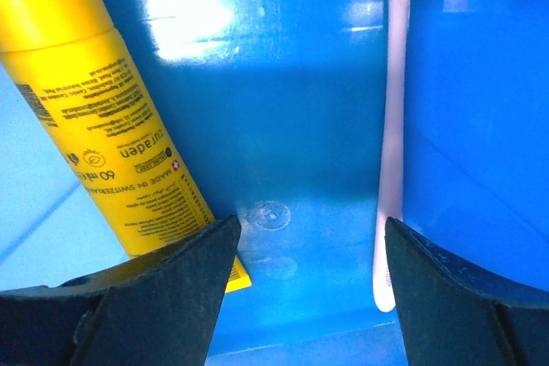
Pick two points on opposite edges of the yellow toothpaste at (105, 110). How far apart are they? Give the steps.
Actual size ≈ 3.2 cm
Edge pixels: (53, 140), (146, 88)
Size in the image = √((146 - 53)² + (140 - 88)²) = 107 px
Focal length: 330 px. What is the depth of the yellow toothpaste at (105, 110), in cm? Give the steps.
Depth = focal length · actual size / size in the image = 330 · 3.2 / 107 = 9.9 cm
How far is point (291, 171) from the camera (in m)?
0.14
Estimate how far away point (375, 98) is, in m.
0.13
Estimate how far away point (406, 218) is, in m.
0.15
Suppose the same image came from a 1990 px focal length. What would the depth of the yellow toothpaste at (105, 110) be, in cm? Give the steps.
Depth = focal length · actual size / size in the image = 1990 · 3.2 / 107 = 59.5 cm
